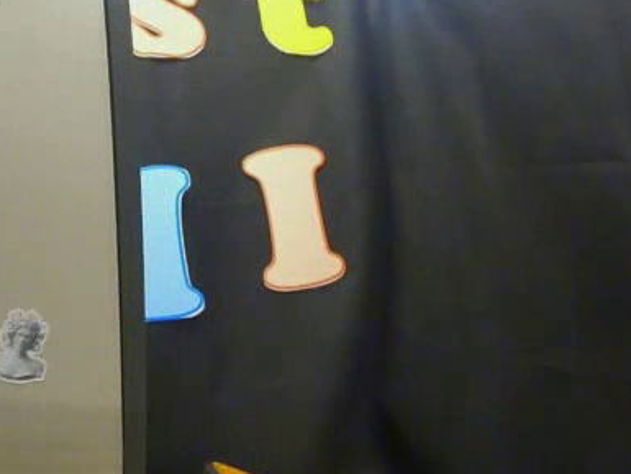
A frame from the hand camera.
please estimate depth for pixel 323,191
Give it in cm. Approximately 107.5cm.
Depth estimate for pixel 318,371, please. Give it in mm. Approximately 1022mm.
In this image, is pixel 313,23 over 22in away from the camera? Yes.
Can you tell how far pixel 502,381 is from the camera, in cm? Approximately 93.8cm.
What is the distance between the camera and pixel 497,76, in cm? Approximately 97.9cm.
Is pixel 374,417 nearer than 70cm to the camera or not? No.
